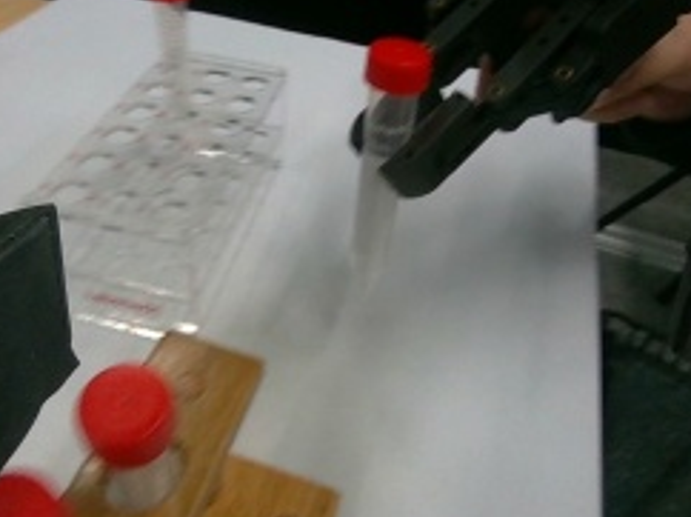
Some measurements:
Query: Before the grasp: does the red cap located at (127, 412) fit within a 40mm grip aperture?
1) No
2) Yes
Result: 2
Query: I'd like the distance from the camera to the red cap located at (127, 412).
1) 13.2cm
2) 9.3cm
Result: 1
